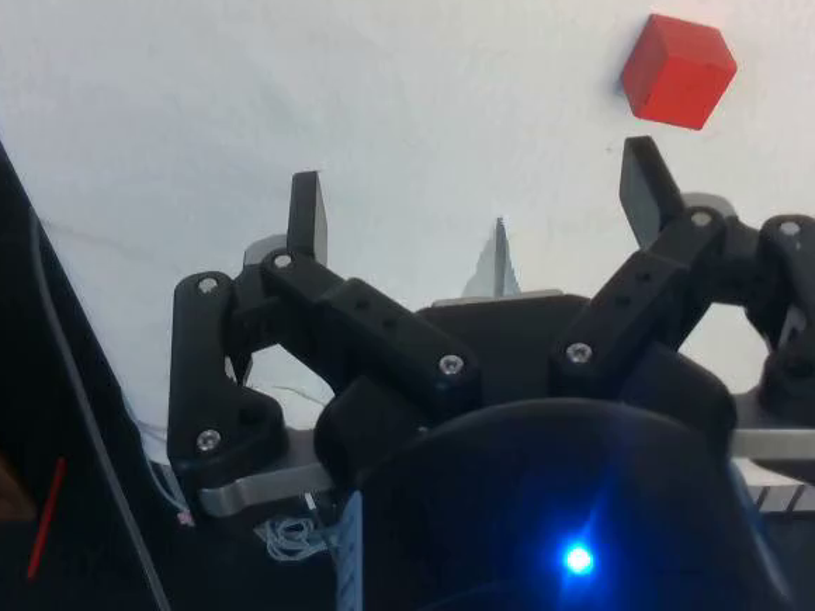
* **the cube at (676, 70) - width:** 7 centimetres
* **range to the cube at (676, 70):** 54 centimetres
